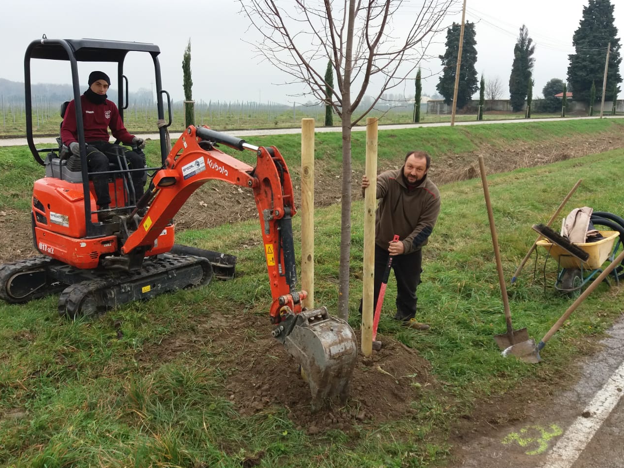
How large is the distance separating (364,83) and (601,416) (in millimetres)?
3127

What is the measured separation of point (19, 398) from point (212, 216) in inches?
345

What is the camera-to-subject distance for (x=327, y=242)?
8.72 meters

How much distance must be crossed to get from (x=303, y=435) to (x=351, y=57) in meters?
2.78

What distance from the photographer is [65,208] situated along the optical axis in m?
5.74

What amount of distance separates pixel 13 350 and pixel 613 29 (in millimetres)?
67654

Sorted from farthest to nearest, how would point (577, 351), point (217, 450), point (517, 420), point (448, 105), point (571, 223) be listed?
point (448, 105), point (571, 223), point (577, 351), point (517, 420), point (217, 450)

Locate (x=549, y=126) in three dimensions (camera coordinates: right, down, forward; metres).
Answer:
(15.18, -6.88, 34.47)

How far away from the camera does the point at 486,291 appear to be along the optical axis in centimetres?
666

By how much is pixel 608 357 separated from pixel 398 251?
227 cm

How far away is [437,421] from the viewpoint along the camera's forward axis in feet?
13.2

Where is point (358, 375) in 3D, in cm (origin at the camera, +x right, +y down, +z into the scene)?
(38, 114, 439)

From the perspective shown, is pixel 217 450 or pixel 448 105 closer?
pixel 217 450

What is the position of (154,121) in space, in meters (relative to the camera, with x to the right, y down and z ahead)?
(-9.74, -6.93, 32.79)

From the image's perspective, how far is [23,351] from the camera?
4853 millimetres

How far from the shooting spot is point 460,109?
203 feet

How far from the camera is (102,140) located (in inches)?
237

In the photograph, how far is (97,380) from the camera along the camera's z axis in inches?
173

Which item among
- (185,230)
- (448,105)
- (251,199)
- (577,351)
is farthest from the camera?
(448,105)

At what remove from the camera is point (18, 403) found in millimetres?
4130

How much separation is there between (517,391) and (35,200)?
5.59 metres

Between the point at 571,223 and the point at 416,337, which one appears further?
the point at 571,223

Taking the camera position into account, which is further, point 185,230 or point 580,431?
point 185,230
